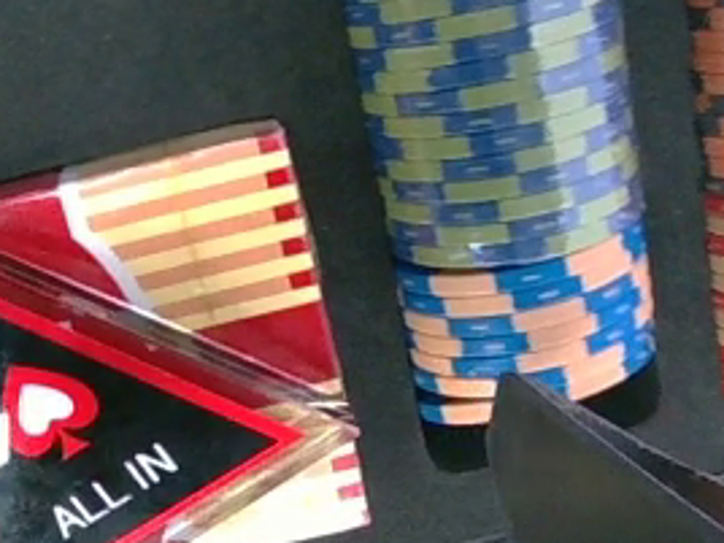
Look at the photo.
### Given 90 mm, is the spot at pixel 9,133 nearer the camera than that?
Nope

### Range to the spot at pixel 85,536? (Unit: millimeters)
154 mm

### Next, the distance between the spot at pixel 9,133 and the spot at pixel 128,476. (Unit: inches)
2.1 in

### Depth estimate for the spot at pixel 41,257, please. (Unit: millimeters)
147 mm

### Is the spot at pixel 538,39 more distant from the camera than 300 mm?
Nope

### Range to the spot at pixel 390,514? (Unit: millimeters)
181 mm

